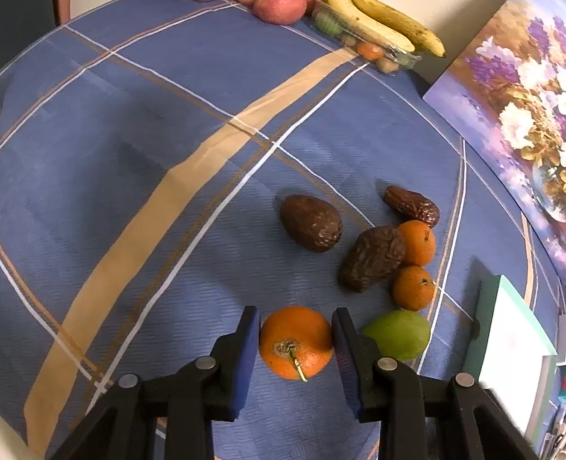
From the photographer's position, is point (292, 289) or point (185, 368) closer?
point (185, 368)

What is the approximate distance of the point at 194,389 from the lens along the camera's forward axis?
6.1 centimetres

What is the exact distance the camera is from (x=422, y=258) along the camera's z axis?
188mm

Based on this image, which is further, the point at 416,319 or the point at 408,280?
the point at 408,280

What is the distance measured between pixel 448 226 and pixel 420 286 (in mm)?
117

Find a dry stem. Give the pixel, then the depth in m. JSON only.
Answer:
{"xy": [297, 362], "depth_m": 0.100}

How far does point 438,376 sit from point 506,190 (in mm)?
384

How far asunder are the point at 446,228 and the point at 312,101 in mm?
195

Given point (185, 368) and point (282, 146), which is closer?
point (185, 368)

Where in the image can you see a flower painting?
(545,115)

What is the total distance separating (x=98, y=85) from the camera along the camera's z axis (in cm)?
18.3

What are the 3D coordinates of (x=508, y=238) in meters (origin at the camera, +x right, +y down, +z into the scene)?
(0.342, 0.007, 0.289)

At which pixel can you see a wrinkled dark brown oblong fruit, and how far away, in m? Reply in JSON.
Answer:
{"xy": [370, 260], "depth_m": 0.173}

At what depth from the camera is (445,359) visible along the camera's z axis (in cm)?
18.6

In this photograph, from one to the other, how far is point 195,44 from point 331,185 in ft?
0.764

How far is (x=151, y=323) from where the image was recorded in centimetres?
13.6

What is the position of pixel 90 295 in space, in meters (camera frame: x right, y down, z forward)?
(-0.121, 0.039, 0.128)

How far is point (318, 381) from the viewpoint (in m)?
0.151

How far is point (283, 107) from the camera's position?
231 mm

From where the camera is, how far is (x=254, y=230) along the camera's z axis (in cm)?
17.8

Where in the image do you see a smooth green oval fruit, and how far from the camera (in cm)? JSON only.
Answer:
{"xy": [400, 335], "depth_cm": 15.0}
